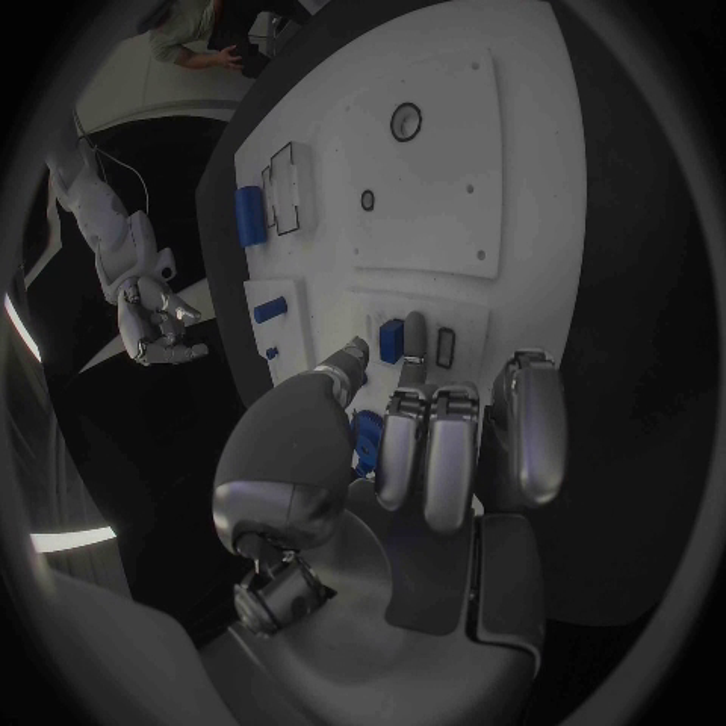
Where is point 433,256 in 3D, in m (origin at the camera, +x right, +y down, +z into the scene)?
(0.041, -0.052, 0.116)

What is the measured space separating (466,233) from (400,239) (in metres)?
0.043

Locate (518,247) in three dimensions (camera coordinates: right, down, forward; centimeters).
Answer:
(8.4, -5.2, 8.9)

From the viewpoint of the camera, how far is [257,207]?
0.654ft

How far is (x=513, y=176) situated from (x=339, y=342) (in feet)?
0.597

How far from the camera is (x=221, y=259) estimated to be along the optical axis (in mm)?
362

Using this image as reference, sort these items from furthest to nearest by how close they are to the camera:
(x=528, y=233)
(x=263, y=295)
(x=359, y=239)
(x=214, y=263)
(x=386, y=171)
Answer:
(x=214, y=263), (x=263, y=295), (x=359, y=239), (x=386, y=171), (x=528, y=233)

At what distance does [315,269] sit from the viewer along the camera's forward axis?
19.5 cm

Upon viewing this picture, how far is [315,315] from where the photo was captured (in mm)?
219

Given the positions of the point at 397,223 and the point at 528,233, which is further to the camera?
the point at 397,223

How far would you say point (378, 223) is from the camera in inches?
5.07

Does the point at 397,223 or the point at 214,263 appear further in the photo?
the point at 214,263

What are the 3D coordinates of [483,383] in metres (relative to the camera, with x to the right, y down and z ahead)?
(0.081, 0.011, 0.130)

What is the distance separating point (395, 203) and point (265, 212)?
0.179 metres

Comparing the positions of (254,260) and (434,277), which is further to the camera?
(254,260)

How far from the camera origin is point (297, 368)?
0.852ft

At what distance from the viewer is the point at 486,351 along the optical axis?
0.401 feet

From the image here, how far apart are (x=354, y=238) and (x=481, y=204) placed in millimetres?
92

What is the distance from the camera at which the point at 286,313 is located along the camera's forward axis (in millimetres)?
231

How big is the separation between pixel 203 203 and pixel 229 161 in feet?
0.684

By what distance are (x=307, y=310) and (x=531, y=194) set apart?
0.215m

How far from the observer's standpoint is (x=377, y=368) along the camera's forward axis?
0.191 meters

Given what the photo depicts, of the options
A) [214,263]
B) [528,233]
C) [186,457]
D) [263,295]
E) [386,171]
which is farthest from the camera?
[186,457]
